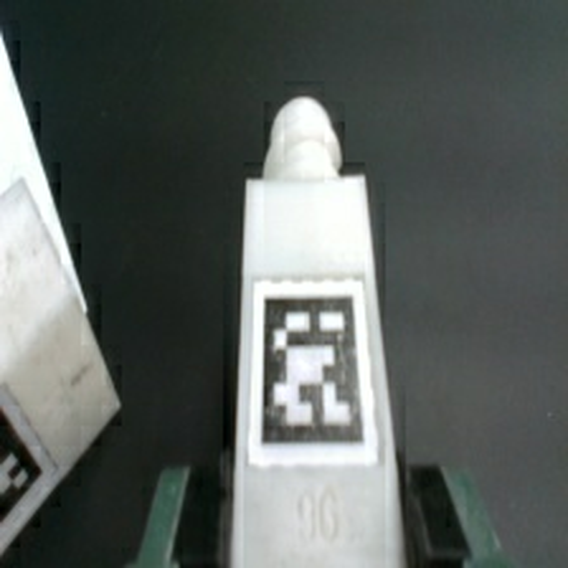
Side to side, the width of the black-and-white marker tag at (310, 386) is about 0.021 metres.
Measured from the camera, the closer of the black-and-white marker tag at (310, 386) and the white tagged block at (57, 394) is the black-and-white marker tag.
